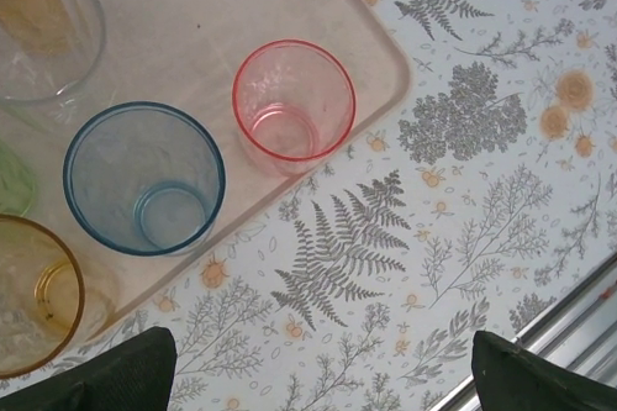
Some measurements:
1. How far across, left or right, is the translucent pink plastic tumbler seen at x=293, y=93 from the jaws?
left: 2.5cm
2. How far to go forward till I'm level with the translucent pink plastic tumbler seen at x=293, y=93?
29.6cm
3. left/right distance from the fingertips to the tray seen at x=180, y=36
left: 11.9cm
4. How far forward, along the gripper's axis, is the tray from the tips of the jaws?
32.9cm
